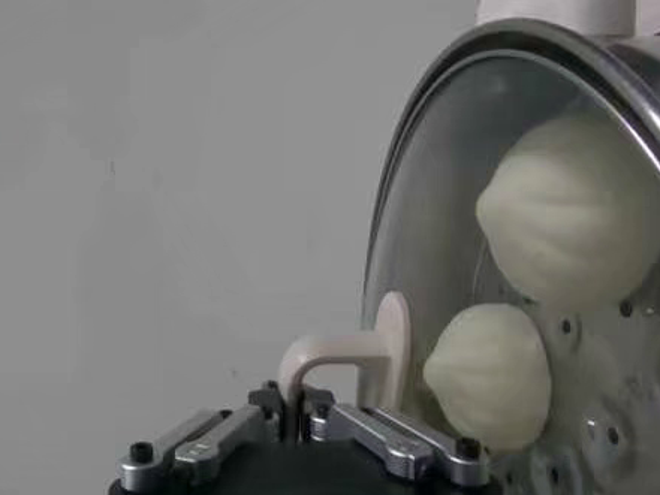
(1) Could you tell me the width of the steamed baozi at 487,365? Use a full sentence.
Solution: To grasp the steamed baozi at 487,365, the gripper must open about 0.059 m.
